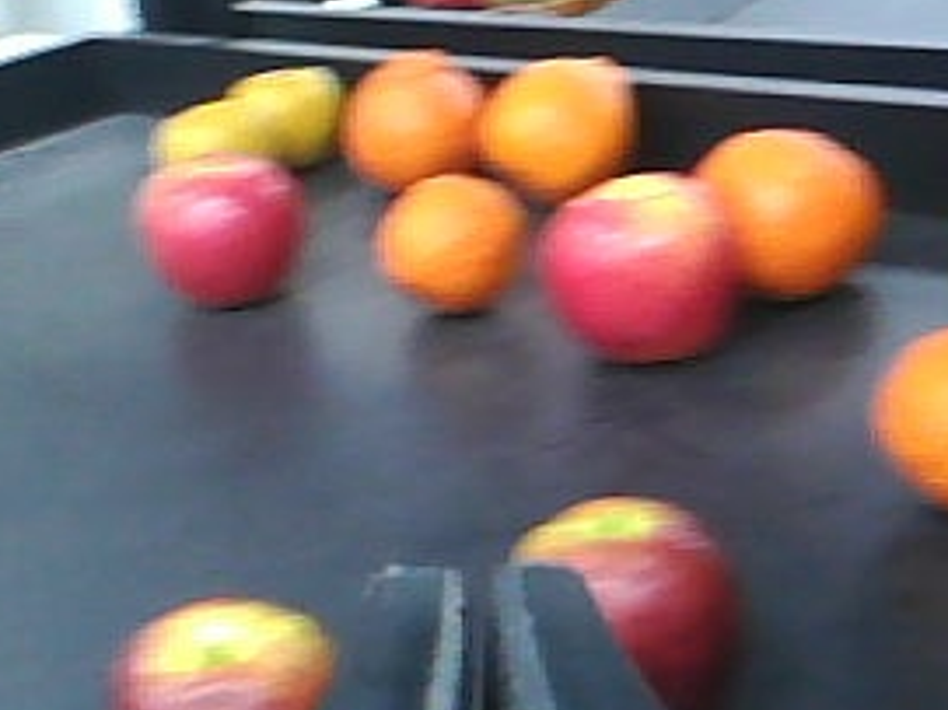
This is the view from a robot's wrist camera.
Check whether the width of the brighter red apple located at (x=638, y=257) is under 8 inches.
Yes
